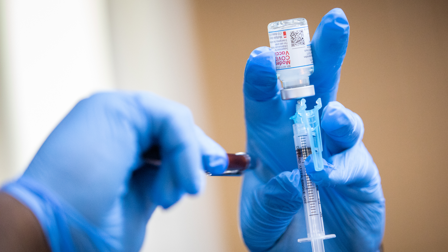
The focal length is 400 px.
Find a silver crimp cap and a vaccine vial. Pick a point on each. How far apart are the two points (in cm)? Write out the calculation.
Silver crimp cap: at (297, 92), depth ≈ 24.3 cm
Vaccine vial: at (292, 57), depth ≈ 24.3 cm
Gap in the image plane ≈ 2.1 cm
Depth gap = 24.3 − 24.3 = 0.0 cm
Straight-line distance = √(gap in the image plane² + depth gap²) = √(2.1² + 0.0²) = 2.1 cm
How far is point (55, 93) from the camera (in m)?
0.320
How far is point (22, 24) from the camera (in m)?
0.293
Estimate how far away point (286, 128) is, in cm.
28.8
